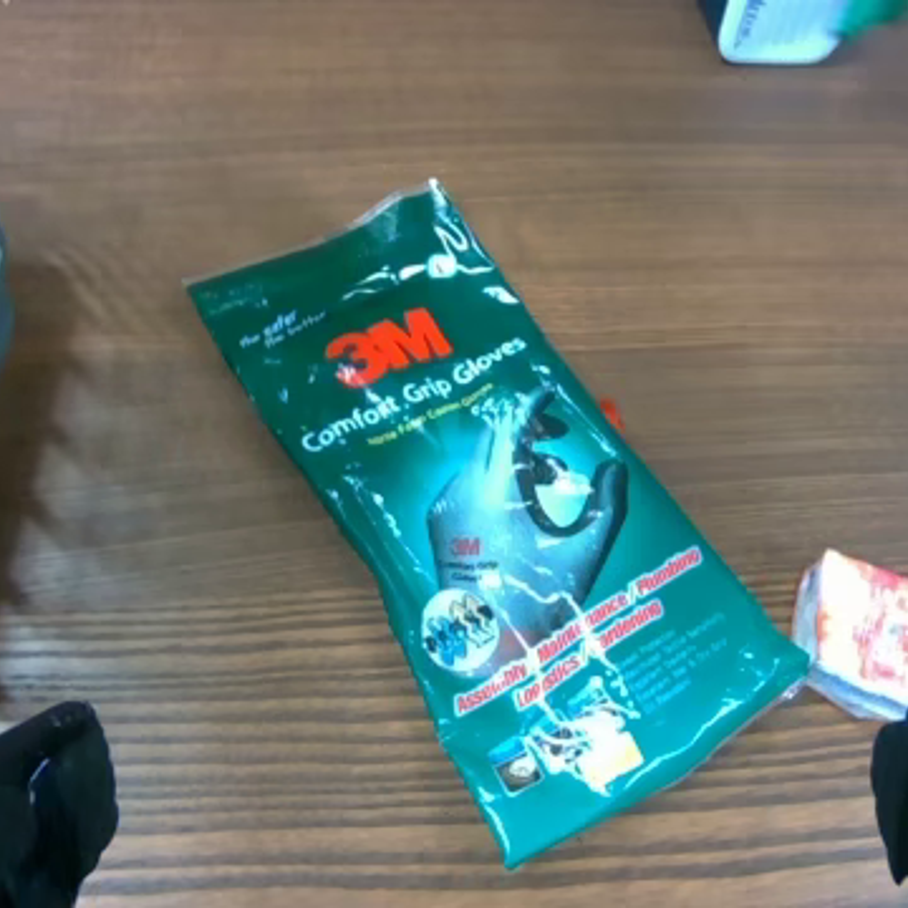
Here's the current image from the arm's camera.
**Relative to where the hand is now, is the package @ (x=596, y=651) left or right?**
right

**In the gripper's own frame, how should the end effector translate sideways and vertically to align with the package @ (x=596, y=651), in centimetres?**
3.5 right, 13.3 down

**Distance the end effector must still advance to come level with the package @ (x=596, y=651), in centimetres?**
17.8

